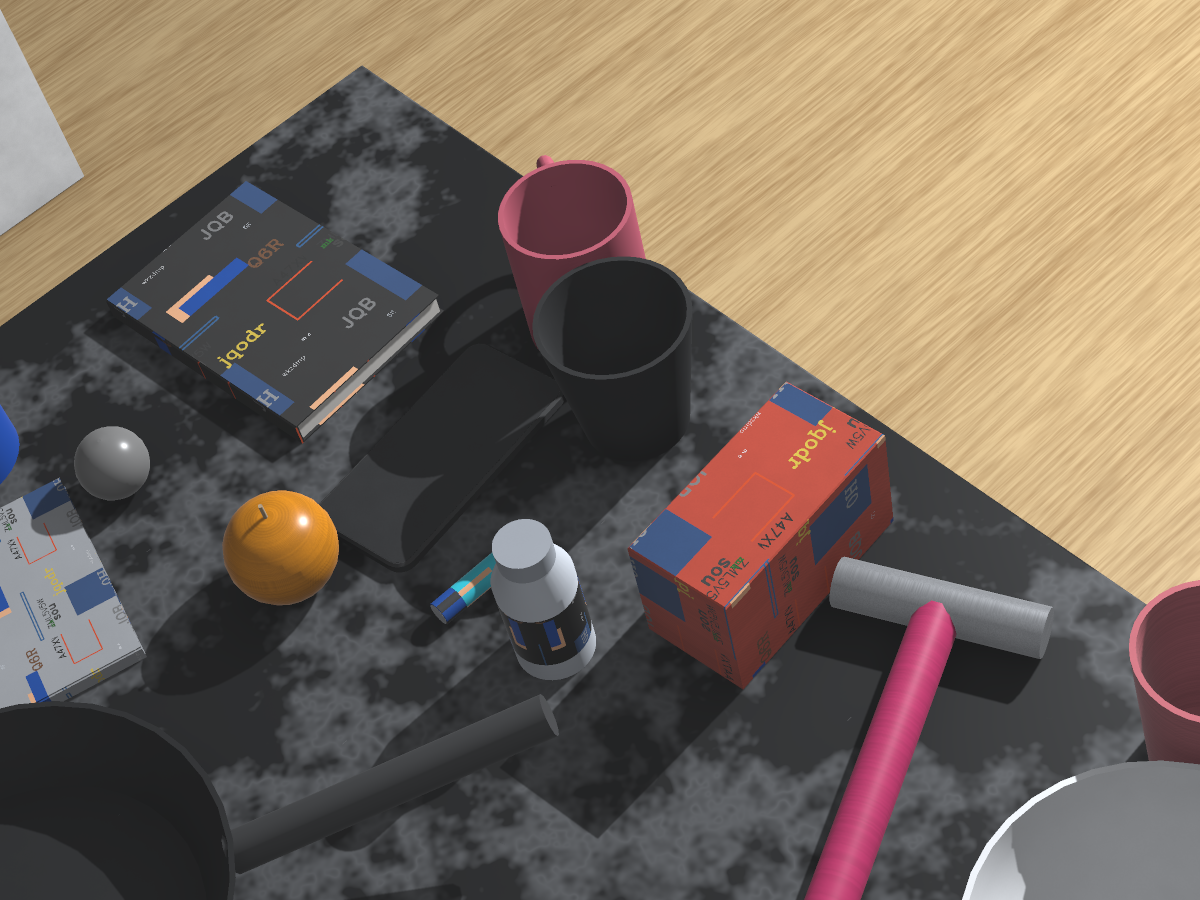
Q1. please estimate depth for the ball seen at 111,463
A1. roughly 1.20 metres

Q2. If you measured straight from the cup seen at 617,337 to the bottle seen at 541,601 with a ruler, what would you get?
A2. roughly 0.20 metres

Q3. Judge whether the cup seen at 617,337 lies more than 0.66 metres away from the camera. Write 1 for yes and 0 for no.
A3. 1

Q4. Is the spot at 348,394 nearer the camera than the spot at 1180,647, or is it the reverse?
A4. the spot at 1180,647

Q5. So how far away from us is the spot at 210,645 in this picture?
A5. roughly 1.16 metres

